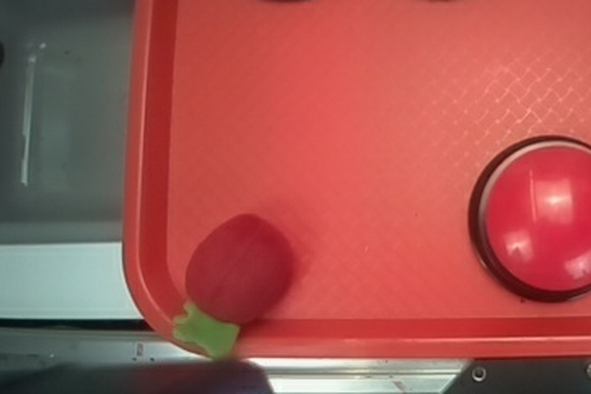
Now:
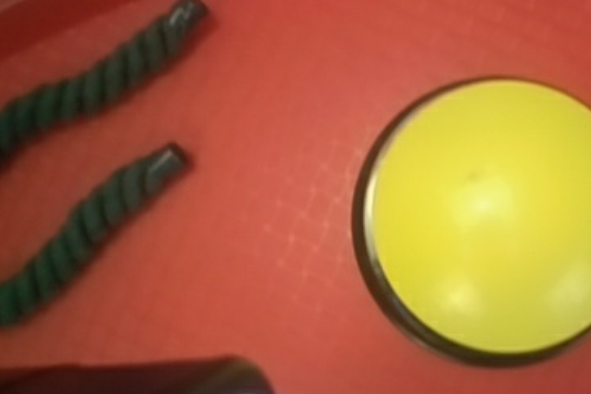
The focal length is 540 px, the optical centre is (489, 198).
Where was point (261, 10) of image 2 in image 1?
out of view
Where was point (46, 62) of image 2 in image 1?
out of view
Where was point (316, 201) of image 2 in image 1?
out of view
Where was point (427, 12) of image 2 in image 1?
out of view
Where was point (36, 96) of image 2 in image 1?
out of view
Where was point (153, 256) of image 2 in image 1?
out of view
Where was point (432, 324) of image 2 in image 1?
out of view
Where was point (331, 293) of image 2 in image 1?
out of view
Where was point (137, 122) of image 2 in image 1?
out of view
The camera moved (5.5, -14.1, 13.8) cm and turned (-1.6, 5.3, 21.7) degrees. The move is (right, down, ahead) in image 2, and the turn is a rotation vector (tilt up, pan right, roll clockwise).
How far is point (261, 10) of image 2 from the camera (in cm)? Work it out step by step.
Same point in image 1: out of view, so can't triangulate
Depth by eye ≈ 17.1 cm
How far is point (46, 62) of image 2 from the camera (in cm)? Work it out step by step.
Same point in image 1: out of view, so can't triangulate
Depth by eye ≈ 16.3 cm
